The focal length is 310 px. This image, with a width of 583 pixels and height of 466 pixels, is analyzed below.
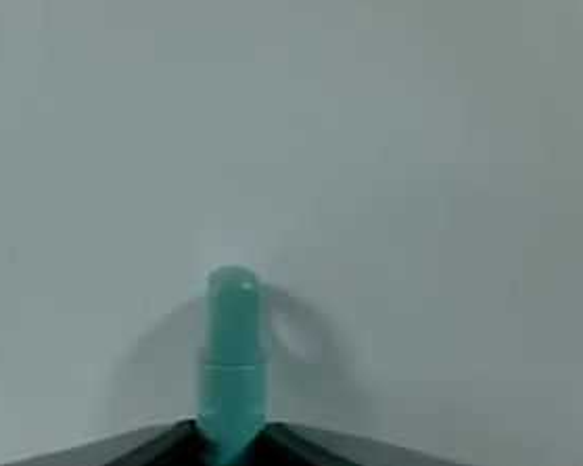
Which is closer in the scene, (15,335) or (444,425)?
(15,335)

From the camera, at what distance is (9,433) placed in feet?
0.304

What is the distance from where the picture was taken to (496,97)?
0.437 feet

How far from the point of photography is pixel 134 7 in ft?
0.374

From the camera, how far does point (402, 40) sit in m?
0.128

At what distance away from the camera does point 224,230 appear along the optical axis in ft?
0.373

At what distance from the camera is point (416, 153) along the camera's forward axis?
126mm

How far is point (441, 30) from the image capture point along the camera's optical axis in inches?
5.18

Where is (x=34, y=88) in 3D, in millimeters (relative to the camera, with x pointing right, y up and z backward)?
(-111, 68, -106)

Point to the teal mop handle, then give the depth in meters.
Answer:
(230, 358), 0.093 meters

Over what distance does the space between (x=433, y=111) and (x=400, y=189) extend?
0.125 ft

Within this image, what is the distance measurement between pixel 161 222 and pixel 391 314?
0.095 m

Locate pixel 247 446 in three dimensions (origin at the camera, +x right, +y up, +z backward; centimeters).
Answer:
(-1.2, -6.9, -8.9)

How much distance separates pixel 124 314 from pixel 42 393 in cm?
5.6

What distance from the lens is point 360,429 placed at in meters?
0.116

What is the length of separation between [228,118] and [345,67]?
0.172ft
